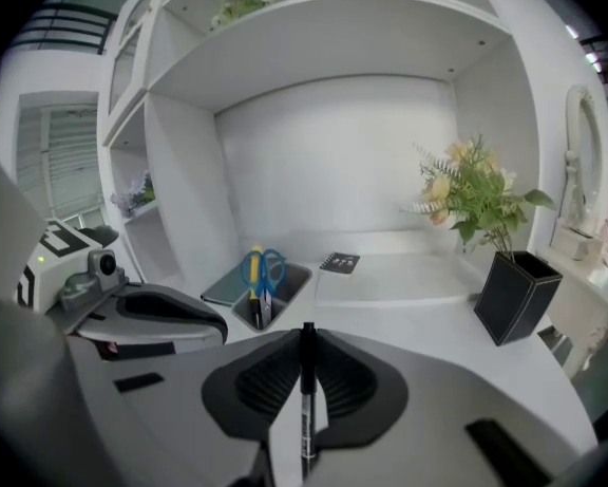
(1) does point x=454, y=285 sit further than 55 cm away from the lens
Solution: no
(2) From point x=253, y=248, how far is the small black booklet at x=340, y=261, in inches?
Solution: 9.0 in
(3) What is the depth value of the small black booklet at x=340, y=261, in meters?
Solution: 0.403 m
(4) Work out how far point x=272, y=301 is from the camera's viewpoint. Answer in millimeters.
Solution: 236 mm
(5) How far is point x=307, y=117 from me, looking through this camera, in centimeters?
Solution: 36.7 cm
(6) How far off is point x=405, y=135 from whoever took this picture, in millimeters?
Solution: 325 mm
